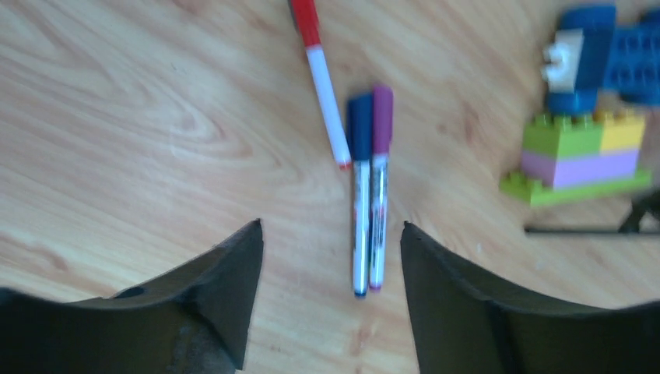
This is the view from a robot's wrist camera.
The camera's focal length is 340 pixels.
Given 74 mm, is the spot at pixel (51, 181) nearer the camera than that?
no
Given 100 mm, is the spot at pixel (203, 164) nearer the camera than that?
no
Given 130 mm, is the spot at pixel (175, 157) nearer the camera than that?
no
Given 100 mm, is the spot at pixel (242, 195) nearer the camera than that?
no
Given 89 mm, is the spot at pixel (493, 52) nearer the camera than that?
no
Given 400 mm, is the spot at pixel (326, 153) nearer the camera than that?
yes
